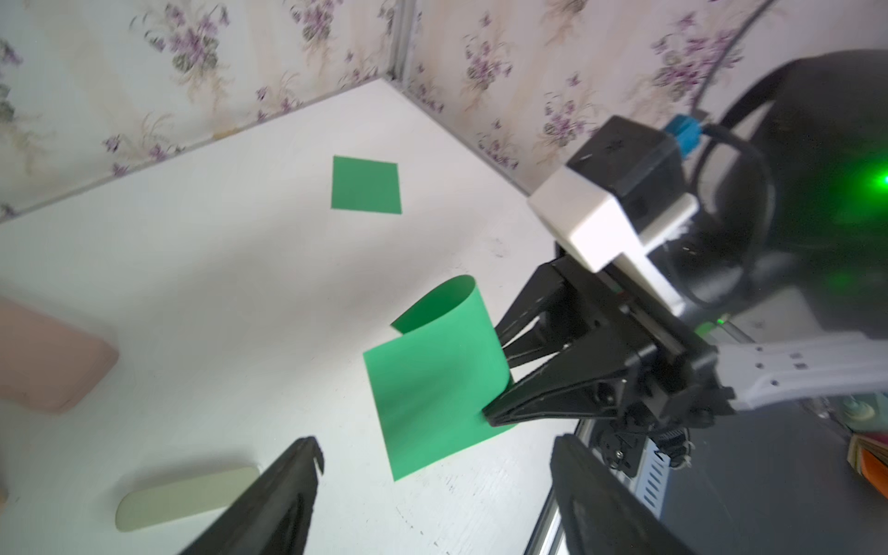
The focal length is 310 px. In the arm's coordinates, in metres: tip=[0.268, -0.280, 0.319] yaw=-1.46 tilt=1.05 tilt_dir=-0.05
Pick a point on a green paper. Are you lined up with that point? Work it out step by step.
Green paper: at (439, 373)
Spot straight below the gripper: (408, 458)
Error right in the picture ≈ 0.010 m
Error up in the picture ≈ 0.031 m
Picture right, in the arm's axes = (cos(yaw), sin(yaw)) = (cos(-1.46), sin(-1.46)) = (0.111, -0.994)
Picture up, in the arm's axes = (-sin(yaw), cos(yaw)) = (0.994, 0.111)
Move = error right × picture right + error up × picture up = 0.010 × (0.111, -0.994) + 0.031 × (0.994, 0.111) = (0.032, -0.006) m
New position = tip + move = (0.268, -0.280) + (0.032, -0.006) = (0.300, -0.286) m
Distance to move = √(0.032² + (-0.006)²) = 0.033 m
Lined up (within 0.02 m)? 0.033 ≥ 0.02, so no
